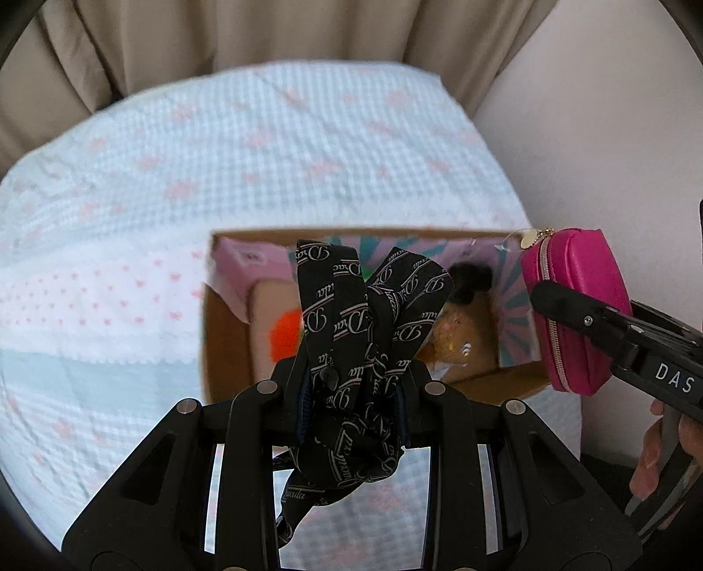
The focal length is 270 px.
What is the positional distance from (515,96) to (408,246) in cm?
59.1

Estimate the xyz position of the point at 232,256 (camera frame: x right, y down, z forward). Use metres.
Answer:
(-0.109, -0.014, 0.232)

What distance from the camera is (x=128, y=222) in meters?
0.29

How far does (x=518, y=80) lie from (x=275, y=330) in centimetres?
74.2

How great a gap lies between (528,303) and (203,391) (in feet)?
1.00

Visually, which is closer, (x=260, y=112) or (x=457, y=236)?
(x=457, y=236)

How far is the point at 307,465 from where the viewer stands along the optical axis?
0.07 metres

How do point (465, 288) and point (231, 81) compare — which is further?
point (231, 81)

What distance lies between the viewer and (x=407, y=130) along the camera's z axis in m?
0.41

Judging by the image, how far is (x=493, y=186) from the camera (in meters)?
0.40

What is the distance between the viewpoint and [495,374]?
0.895 feet

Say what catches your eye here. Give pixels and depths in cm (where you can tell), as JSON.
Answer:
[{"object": "open cardboard box", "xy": [220, 308], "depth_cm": 21.4}, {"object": "pouch", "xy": [586, 267], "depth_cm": 10.1}, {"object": "pale wall", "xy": [615, 132]}, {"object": "black patterned scarf", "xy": [374, 308], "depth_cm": 9.4}, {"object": "brown plush toy", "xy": [457, 338], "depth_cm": 24.8}]

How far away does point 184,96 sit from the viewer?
34.3cm

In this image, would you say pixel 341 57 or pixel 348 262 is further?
pixel 341 57

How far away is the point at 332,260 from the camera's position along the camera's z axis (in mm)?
106

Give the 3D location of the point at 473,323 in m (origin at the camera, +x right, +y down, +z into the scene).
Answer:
(0.147, 0.062, 0.304)

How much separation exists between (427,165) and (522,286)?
0.24m

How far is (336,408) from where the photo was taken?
77 mm
